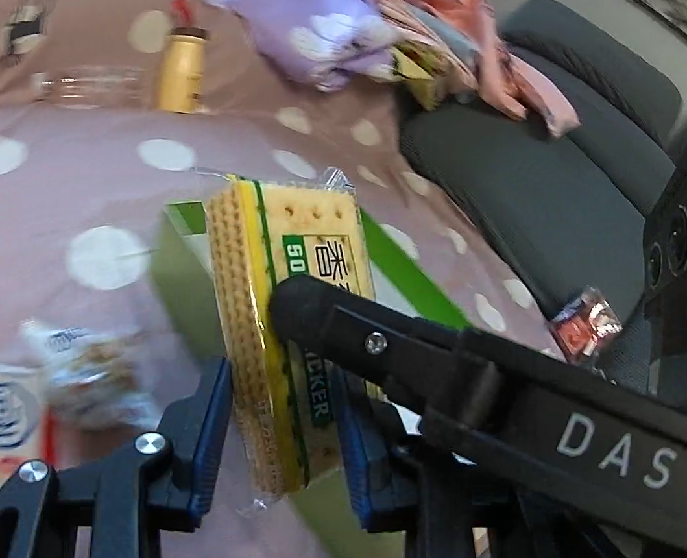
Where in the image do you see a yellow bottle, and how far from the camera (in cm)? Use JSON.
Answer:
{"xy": [181, 72], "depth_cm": 48.5}

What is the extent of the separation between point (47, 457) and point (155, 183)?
292mm

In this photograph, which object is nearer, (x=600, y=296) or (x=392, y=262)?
(x=392, y=262)

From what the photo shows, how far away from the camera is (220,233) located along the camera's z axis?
121mm

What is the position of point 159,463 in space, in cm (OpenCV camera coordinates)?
(-3.6, 3.8, 6.9)

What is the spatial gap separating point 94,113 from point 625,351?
1022 millimetres

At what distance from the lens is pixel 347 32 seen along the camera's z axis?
58.9 centimetres

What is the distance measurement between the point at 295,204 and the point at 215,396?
0.220 feet

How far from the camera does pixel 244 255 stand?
11.5cm

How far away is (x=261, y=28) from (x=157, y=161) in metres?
0.315

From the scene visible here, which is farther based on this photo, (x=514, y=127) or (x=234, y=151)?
(x=514, y=127)

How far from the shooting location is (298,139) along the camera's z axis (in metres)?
0.640

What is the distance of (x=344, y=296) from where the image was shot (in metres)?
0.102

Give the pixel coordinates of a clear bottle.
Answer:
(87, 82)

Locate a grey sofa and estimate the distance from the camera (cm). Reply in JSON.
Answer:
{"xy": [548, 183], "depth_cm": 75.3}

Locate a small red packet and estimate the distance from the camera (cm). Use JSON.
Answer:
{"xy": [587, 326], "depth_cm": 61.8}

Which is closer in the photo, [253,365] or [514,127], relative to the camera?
[253,365]

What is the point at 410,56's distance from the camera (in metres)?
0.696

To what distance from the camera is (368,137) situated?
2.661 feet

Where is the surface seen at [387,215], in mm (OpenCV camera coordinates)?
(70, -98, 611)

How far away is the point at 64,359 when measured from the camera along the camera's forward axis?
0.545ft
